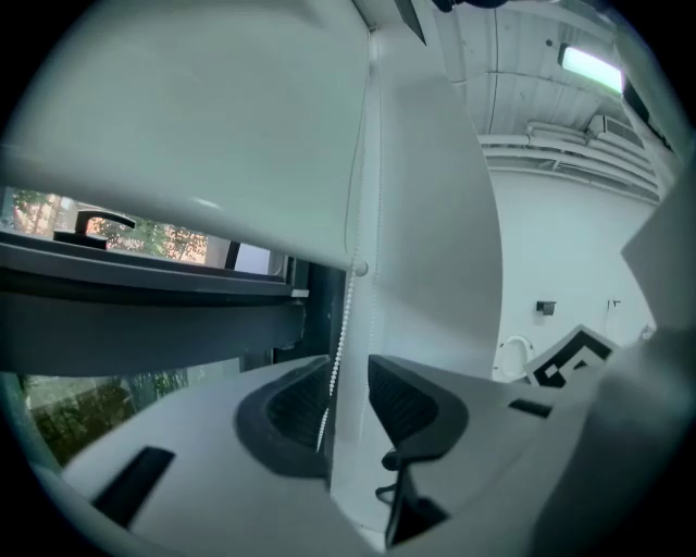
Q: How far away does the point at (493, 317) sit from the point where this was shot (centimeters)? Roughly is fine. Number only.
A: 17
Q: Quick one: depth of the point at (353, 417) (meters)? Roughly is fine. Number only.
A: 0.24
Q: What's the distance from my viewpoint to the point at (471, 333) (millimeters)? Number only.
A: 180
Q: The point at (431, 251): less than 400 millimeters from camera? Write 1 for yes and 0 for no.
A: 1
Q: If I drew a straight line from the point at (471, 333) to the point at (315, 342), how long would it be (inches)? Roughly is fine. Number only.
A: 9
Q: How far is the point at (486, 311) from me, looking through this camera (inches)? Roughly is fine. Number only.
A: 7
